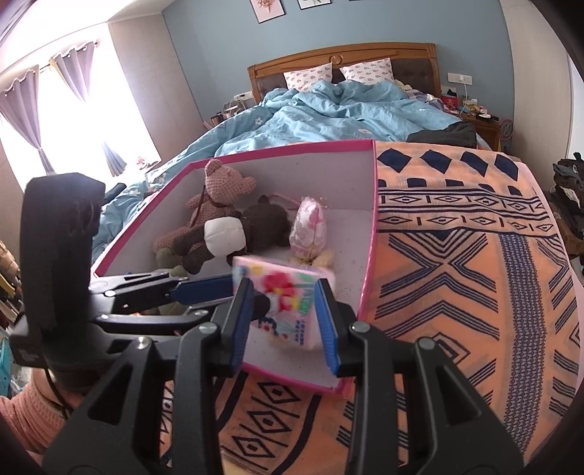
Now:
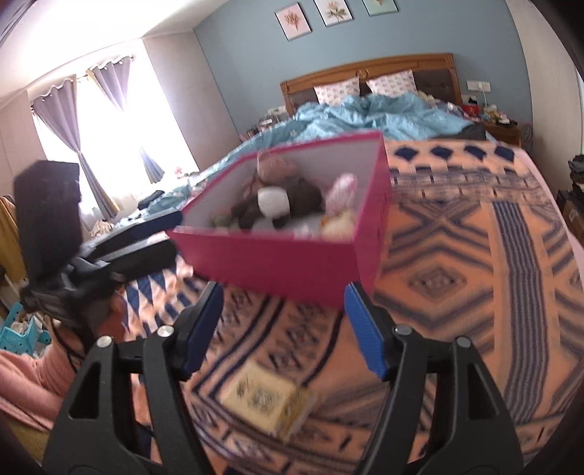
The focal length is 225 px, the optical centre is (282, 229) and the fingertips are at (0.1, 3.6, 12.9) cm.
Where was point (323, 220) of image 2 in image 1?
[290, 260]
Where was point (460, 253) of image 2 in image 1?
[465, 314]
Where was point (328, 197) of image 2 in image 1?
[292, 229]
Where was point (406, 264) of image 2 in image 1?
[400, 329]
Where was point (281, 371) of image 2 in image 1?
[249, 458]
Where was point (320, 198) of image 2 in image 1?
[286, 225]
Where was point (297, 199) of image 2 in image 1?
[256, 227]
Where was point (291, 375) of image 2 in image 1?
[261, 464]
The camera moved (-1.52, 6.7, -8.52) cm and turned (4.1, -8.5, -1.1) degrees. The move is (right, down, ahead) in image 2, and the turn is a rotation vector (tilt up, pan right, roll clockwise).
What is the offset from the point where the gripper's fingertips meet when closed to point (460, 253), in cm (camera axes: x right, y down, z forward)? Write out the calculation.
Match in image 1: (465, 314)
Lens distortion: too large to triangulate
Depth ≈ 20.4 cm
Right of the camera ≈ 21.1 cm
Down from the camera ≈ 2.9 cm
From the fingertips = (right, down, depth) − fingertips = (21.1, 2.9, 20.4) − (0.1, 3.6, 12.9) = (21.0, -0.7, 7.5) cm
Between the fingers? no
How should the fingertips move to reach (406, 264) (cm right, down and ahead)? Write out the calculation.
Match in image 1: (400, 329)
Lens distortion: too large to triangulate
Depth ≈ 23.2 cm
Right of the camera ≈ 14.5 cm
Down from the camera ≈ 4.1 cm
From the fingertips = (right, down, depth) − fingertips = (14.5, 4.1, 23.2) − (0.1, 3.6, 12.9) = (14.4, 0.5, 10.3) cm
Between the fingers? no
